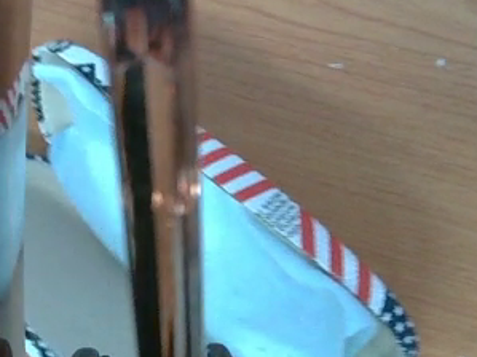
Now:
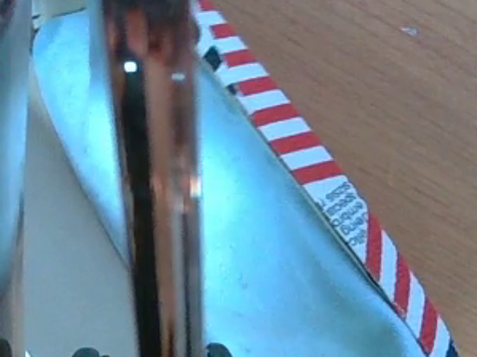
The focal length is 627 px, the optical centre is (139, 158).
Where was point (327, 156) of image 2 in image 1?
[261, 177]
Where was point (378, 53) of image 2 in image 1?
[316, 89]
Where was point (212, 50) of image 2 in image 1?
hidden
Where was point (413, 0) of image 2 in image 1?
[333, 41]
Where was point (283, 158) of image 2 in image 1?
[226, 186]
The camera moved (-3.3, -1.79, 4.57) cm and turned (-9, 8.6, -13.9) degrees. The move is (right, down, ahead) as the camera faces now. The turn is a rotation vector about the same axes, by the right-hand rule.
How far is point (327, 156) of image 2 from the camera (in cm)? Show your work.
Match in image 1: (261, 177)
Lens distortion: small
With the camera's turn undone = (261, 177) rotated by (9, -8.6, 13.9) degrees = (170, 97)
Shift in x = 170 - 327 = -157 px
Pixels from centre = 170 - 139 = 31 px
Depth = (focal length * move right - pixels from centre * move ahead) / shift = (627 * (-3.3) - 31 * 4.57) / (-157) = (-2069.1 - 141.67) / (-157) = -2210.77 / (-157) = 14.1 cm
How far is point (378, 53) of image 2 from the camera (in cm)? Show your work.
Match in image 1: (316, 89)
Lens distortion: small
With the camera's turn undone = (316, 89) rotated by (9, -8.6, 13.9) degrees = (245, 25)
Shift in x = 245 - 378 = -133 px
Pixels from centre = 245 - 139 = 106 px
Depth = (focal length * move right - pixels from centre * move ahead) / shift = (627 * (-3.3) - 106 * 4.57) / (-133) = (-2069.1 - 484.42) / (-133) = -2553.52 / (-133) = 19.2 cm
